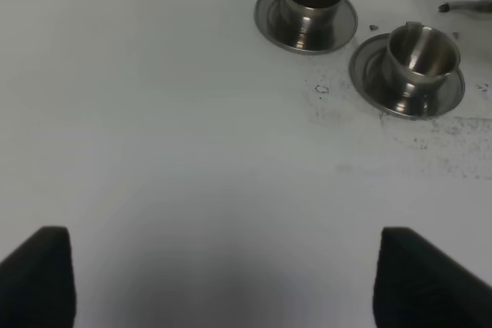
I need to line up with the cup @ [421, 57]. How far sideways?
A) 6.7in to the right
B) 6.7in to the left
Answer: A) 6.7in to the right
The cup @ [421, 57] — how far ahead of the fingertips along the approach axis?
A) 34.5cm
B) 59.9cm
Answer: A) 34.5cm
